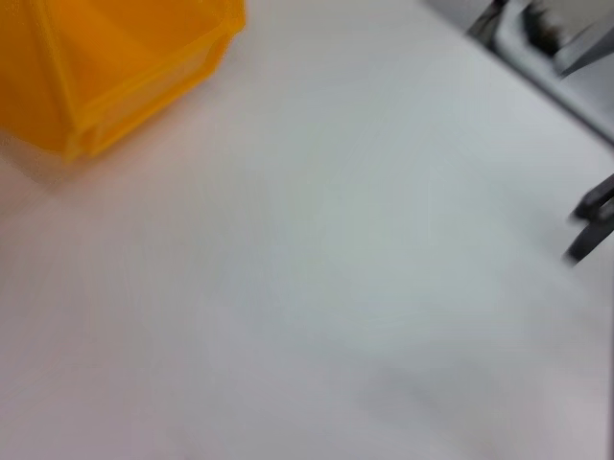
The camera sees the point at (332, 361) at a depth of 327 mm.
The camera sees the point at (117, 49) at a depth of 332 mm.
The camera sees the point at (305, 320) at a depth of 335 mm.
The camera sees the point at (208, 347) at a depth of 298 mm.
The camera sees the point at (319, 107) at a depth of 451 mm.
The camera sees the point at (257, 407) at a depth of 293 mm.
